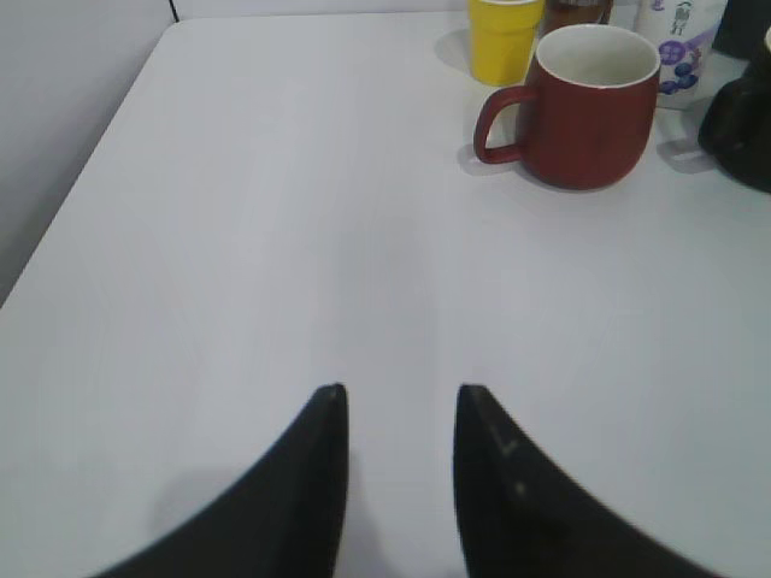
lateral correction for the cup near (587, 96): 5 inches right
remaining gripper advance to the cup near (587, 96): 11 inches
